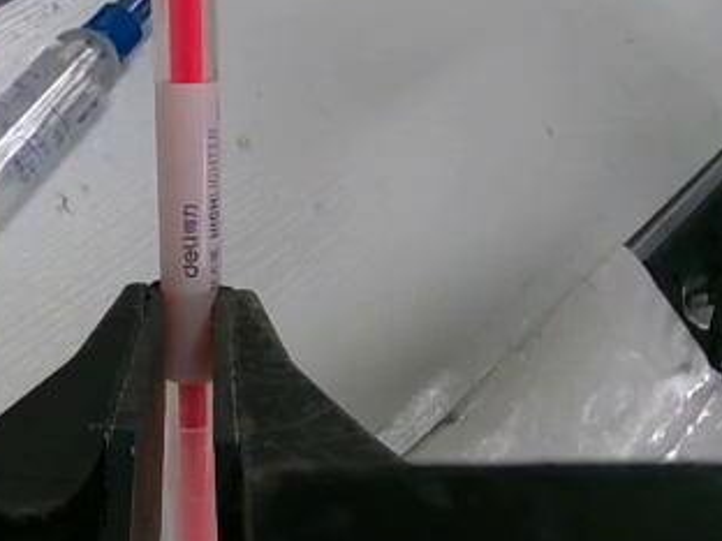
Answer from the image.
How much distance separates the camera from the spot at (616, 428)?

48.7 cm

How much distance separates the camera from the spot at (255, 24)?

42.8 cm

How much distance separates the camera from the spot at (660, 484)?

3.6 cm

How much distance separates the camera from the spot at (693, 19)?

57.0 cm

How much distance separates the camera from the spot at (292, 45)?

43.6 cm

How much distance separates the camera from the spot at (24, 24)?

37.4 cm

